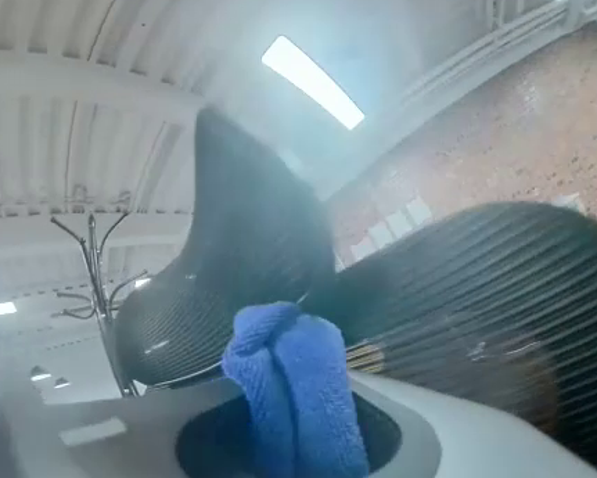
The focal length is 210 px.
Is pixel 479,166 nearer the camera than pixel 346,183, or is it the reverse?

Pixel 479,166, it seems.

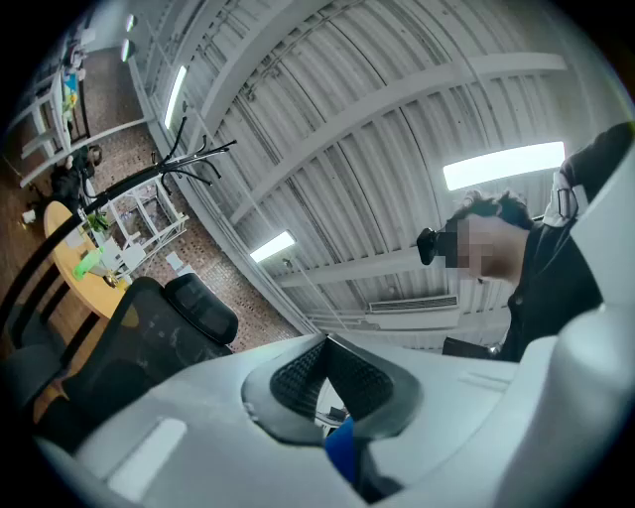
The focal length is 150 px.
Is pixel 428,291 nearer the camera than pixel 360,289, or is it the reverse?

Pixel 428,291, it seems.

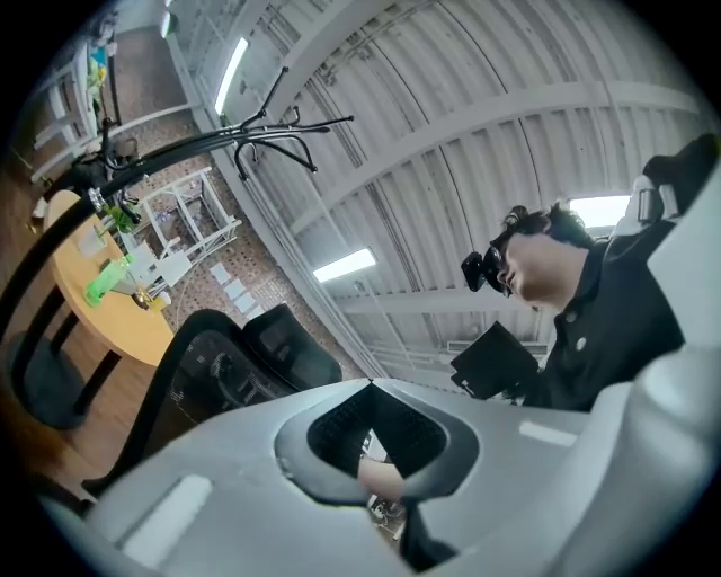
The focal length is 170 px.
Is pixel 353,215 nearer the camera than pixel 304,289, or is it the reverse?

Pixel 353,215, it seems.

